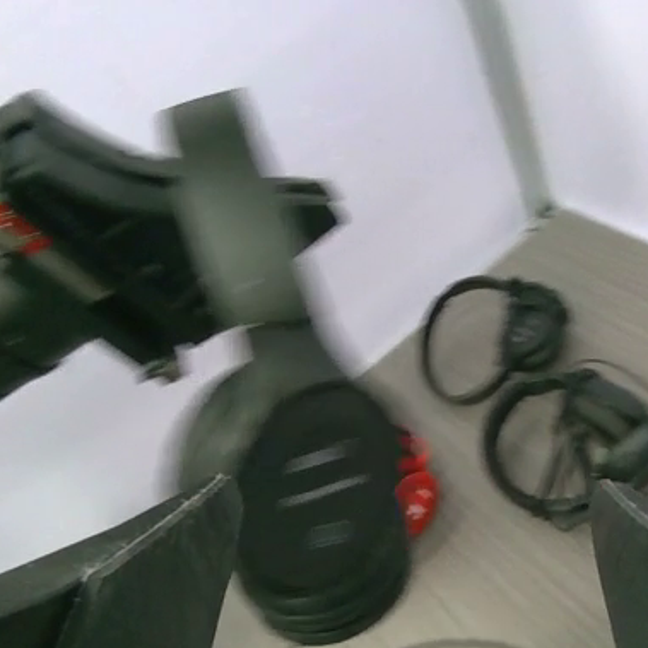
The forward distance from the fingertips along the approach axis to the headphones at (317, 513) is 0.6 inches.
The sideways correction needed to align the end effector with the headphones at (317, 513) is 1.1 inches left.
